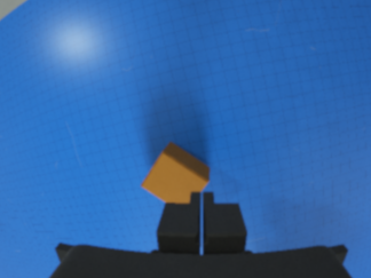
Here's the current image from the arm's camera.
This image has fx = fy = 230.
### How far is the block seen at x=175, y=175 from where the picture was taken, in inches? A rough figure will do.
6in

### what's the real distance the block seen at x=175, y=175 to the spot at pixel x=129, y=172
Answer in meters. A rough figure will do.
0.06m

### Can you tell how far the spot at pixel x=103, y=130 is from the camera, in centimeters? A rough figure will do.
19cm

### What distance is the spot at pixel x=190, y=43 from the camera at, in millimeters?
166mm

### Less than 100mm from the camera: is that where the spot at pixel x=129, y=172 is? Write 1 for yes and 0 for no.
0

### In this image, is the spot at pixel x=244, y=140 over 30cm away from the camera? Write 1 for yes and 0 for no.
0

